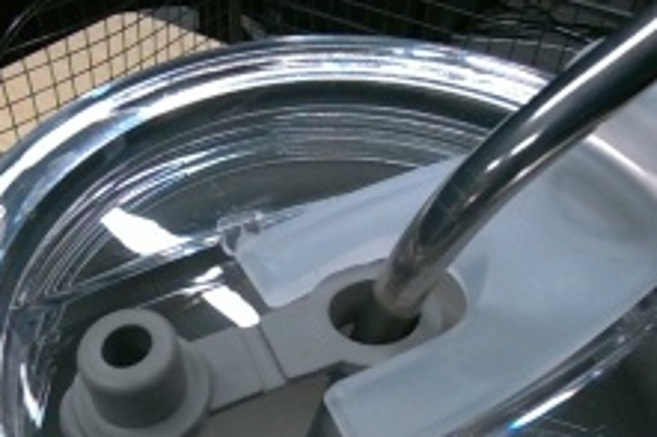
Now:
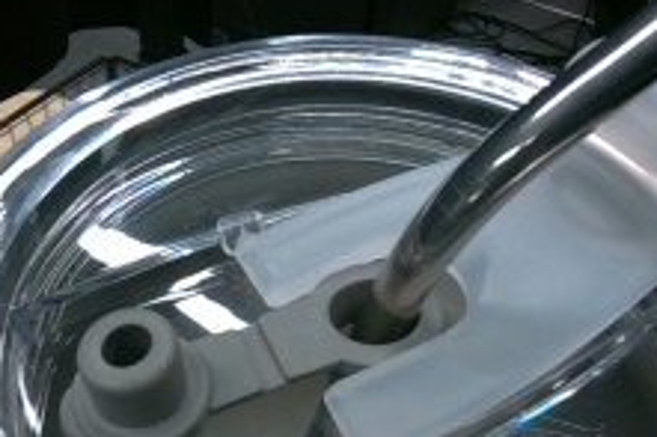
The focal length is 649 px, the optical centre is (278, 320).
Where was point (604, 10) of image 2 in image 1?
out of view
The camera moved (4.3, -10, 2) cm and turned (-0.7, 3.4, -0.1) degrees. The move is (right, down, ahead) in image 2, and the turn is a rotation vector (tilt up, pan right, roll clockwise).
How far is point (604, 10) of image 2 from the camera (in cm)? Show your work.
Same point in image 1: out of view, so can't triangulate
Estimated depth ≈ 189.0 cm
